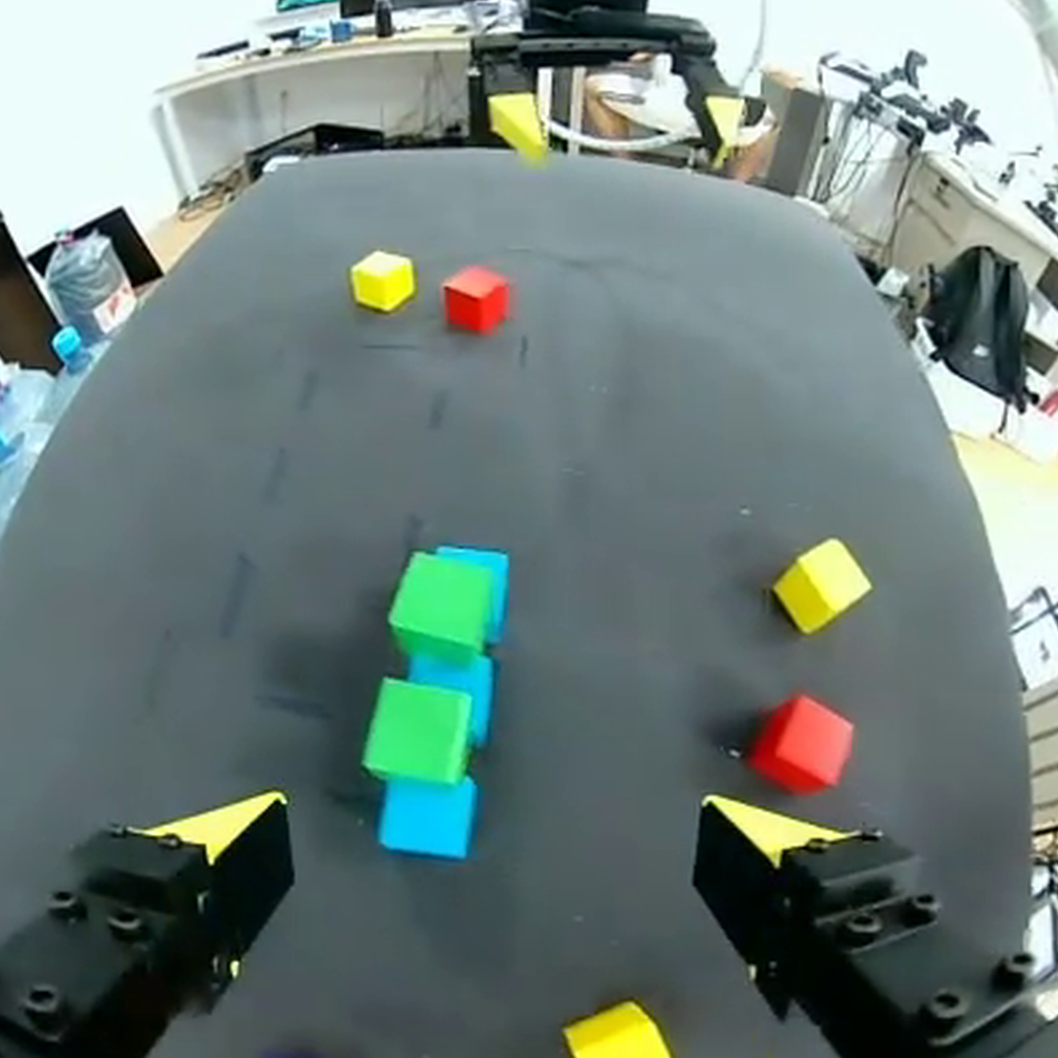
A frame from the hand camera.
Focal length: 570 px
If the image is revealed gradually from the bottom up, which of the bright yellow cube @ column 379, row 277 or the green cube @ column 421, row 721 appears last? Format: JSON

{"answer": "the bright yellow cube"}

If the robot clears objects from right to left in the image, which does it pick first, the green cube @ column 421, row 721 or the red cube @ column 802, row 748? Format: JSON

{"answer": "the red cube"}

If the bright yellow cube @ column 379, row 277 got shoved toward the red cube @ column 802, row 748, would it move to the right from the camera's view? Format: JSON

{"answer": "yes"}

